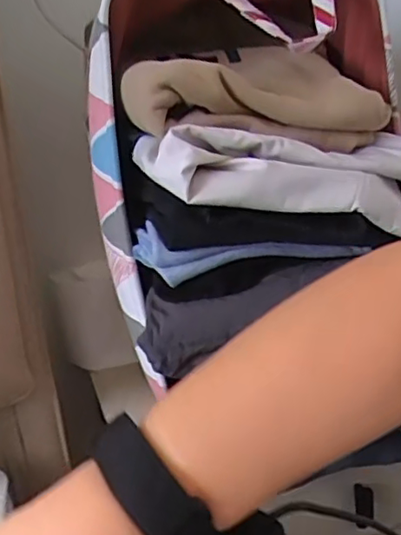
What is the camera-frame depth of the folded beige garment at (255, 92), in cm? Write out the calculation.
Edges: (120, 87), (390, 106)
Actual span across the line of sight ≈ 25.9 cm
Span in pixels = √((390 − 120)² + (106 − 87)²) = 271 px
Focal length ≈ 600 px
Depth = focal length × actual span ÷ span in pixels = 600 × 25.9 ÷ 271 = 57.3 cm
